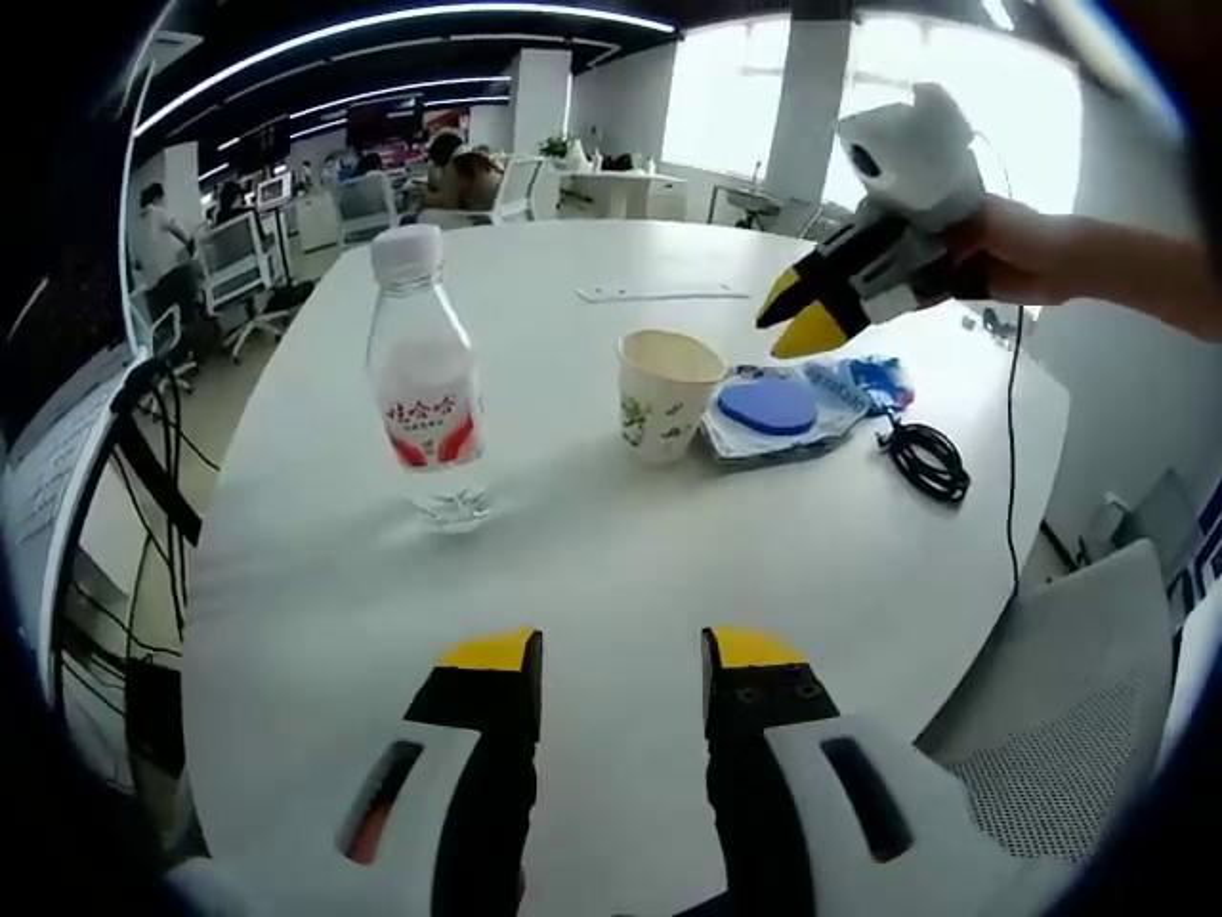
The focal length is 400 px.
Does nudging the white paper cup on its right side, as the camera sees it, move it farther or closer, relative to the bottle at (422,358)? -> closer
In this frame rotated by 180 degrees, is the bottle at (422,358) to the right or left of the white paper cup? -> right
